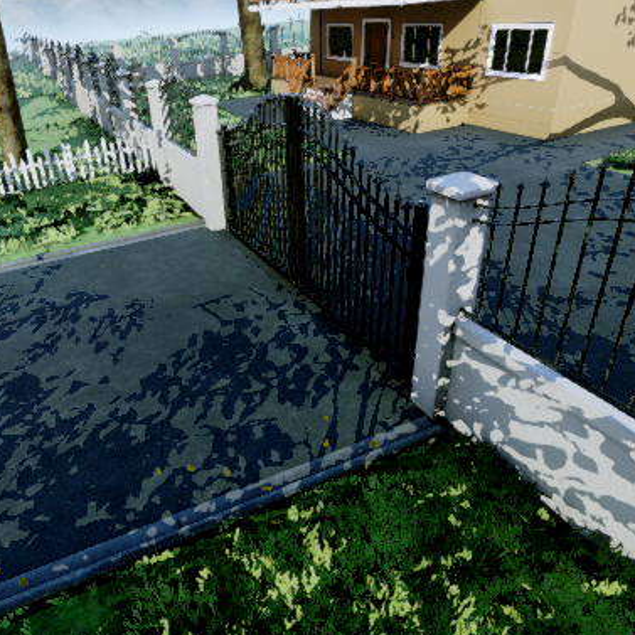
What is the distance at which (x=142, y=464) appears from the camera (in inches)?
208

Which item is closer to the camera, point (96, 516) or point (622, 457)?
point (622, 457)

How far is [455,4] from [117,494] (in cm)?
1764

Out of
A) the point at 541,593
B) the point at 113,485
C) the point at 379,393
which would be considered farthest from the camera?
the point at 379,393

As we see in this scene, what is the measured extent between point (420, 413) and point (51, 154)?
14503mm

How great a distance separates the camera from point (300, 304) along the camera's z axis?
8.04 m

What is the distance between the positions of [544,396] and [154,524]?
3502mm

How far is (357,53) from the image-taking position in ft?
70.9

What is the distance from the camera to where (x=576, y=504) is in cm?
485

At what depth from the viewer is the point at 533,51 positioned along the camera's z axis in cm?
1546

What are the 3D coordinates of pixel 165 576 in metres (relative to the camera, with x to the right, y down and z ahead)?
(-1.26, 2.11, 4.36)

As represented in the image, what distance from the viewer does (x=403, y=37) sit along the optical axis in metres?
19.3

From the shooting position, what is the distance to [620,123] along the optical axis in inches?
673

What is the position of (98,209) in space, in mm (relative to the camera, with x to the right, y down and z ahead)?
(-5042, -2481, 11611)

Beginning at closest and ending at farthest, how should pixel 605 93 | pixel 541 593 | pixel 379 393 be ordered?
pixel 541 593 → pixel 379 393 → pixel 605 93

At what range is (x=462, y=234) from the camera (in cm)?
497

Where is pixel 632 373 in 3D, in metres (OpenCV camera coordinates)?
(3.48, 0.60, 6.81)

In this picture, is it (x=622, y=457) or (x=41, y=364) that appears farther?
(x=41, y=364)

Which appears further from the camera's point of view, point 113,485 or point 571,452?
point 113,485

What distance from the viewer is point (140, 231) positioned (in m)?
10.8

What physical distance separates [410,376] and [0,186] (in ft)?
36.1

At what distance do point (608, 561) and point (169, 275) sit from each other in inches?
271

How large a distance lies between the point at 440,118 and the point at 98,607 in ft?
55.0
